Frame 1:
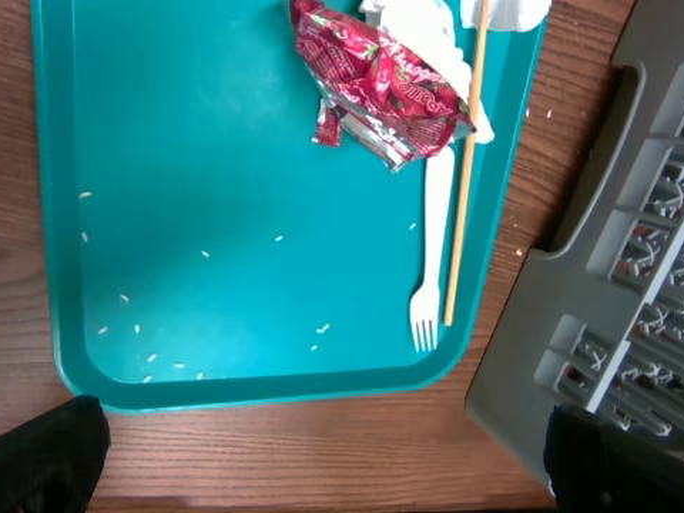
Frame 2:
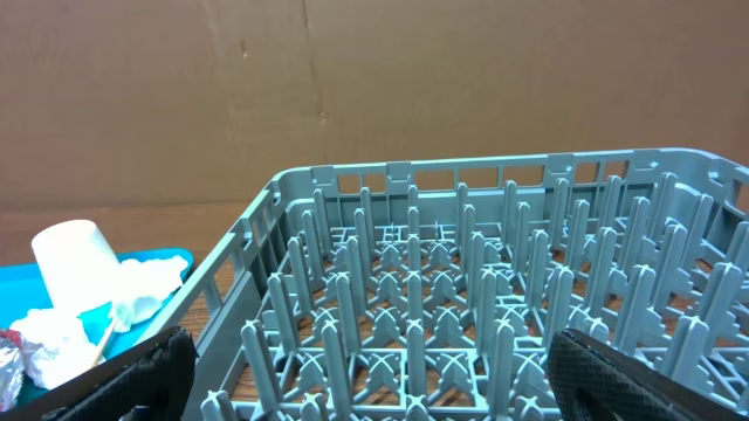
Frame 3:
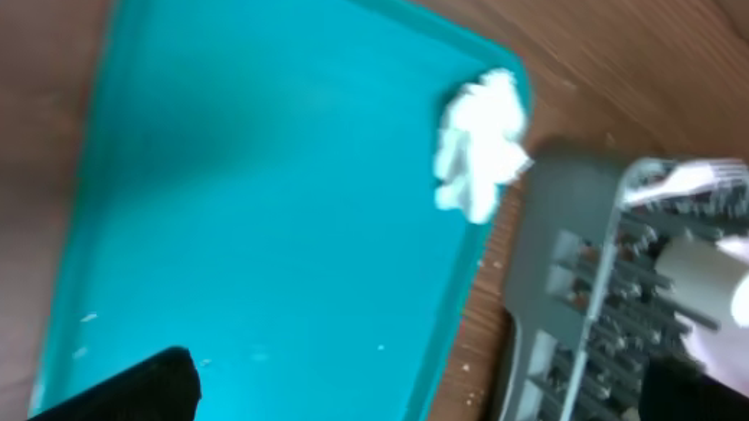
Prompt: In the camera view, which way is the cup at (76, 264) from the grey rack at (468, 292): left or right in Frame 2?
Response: left

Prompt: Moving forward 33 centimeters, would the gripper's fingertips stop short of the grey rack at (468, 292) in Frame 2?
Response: no

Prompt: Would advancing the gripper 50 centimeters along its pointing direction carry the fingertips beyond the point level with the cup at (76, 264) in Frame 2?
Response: yes

